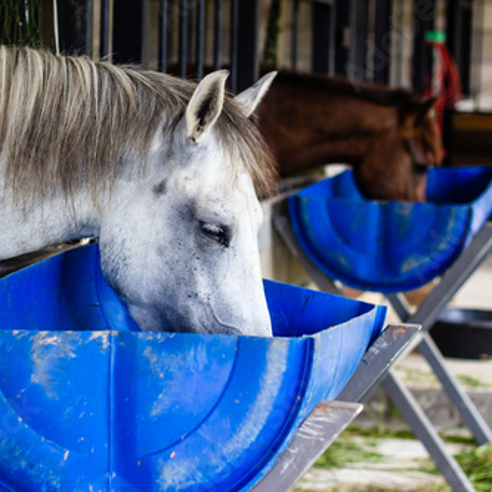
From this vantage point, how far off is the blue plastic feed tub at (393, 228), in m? It's roughly 3.95 m from the lens.
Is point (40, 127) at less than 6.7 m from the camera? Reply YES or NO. YES
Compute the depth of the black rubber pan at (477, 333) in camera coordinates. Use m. Around 4.84 m.
